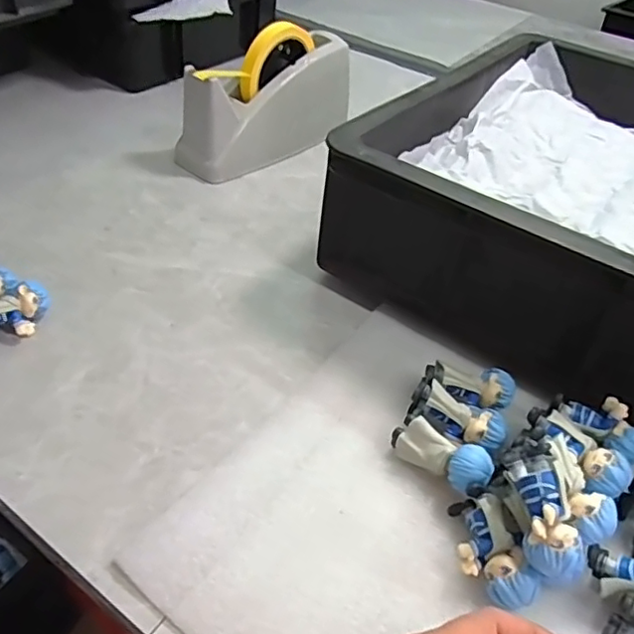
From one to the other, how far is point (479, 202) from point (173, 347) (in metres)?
0.239

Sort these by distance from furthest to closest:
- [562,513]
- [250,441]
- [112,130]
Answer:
1. [112,130]
2. [250,441]
3. [562,513]

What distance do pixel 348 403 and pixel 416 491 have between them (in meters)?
0.077

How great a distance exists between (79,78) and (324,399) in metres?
0.613

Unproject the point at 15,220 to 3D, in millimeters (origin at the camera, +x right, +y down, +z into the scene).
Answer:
(-271, -87, 532)

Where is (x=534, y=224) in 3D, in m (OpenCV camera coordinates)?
(0.138, -0.059, 0.377)

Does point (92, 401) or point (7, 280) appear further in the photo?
point (7, 280)

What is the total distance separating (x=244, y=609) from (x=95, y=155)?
1.656ft

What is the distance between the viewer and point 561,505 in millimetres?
297

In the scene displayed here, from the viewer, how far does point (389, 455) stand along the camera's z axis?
1.243ft

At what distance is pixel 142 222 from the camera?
21.89 inches

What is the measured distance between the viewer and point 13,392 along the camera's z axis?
39.9cm

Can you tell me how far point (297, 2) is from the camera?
117.9cm

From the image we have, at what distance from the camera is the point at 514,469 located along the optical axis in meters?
0.309

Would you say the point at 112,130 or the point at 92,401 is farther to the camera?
the point at 112,130

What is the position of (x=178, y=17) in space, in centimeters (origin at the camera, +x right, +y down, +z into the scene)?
(-16.4, -35.4, 69.8)

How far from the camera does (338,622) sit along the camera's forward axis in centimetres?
30.2

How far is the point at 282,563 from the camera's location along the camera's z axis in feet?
1.055

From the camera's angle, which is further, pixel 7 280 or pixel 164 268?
pixel 164 268

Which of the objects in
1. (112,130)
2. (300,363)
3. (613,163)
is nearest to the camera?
(300,363)

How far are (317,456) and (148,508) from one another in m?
0.106

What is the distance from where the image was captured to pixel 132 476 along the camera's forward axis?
35.8 cm

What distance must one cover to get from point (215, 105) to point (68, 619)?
0.830 meters
